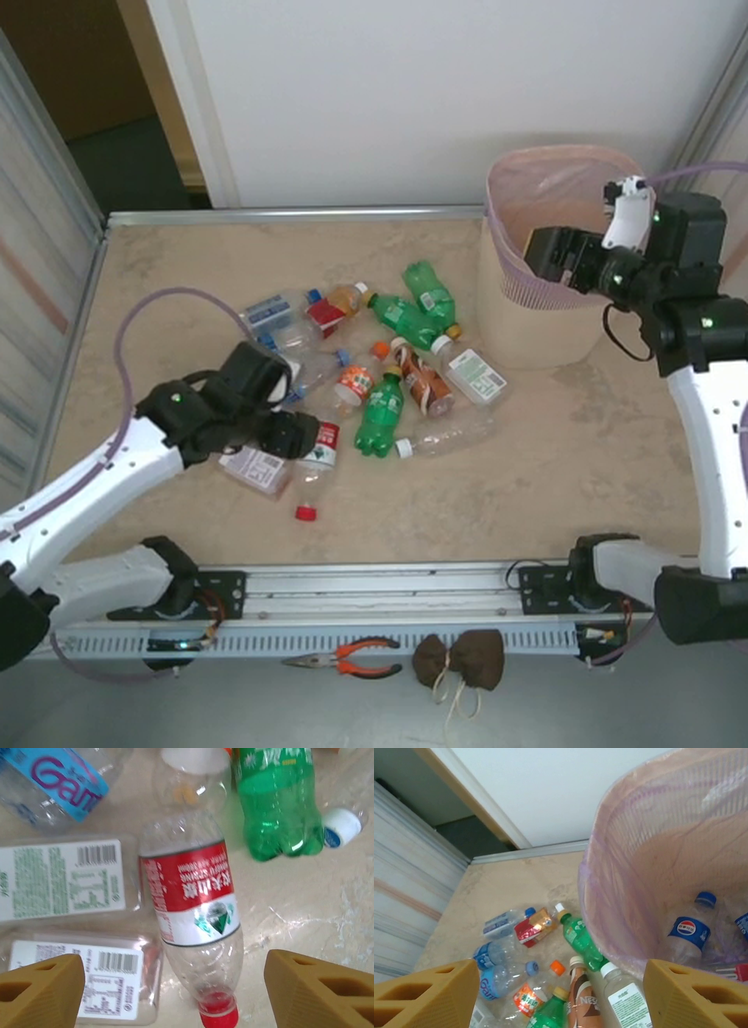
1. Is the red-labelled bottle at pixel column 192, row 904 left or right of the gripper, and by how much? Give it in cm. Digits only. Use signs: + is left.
-1.3
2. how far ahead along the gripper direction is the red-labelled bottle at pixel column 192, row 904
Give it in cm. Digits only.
7.1
